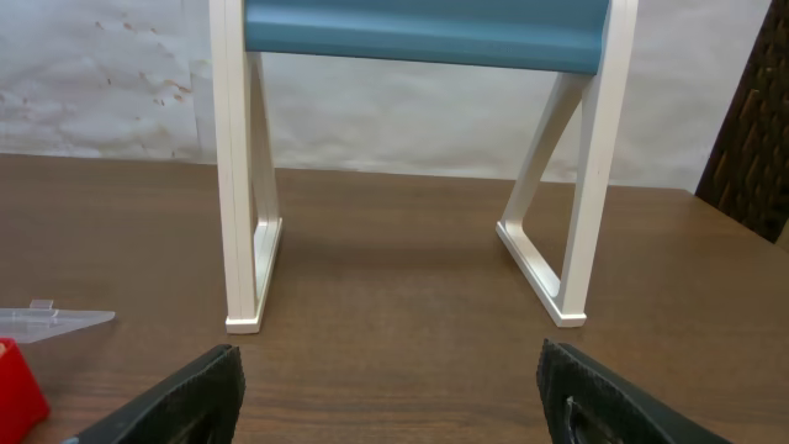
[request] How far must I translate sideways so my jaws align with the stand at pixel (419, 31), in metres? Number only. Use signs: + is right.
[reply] 0.015
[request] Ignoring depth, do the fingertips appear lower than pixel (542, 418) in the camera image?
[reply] no
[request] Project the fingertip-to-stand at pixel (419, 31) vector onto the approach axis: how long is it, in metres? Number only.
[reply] 0.246
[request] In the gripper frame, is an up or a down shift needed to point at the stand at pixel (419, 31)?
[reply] up
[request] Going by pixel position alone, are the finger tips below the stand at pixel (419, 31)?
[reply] yes
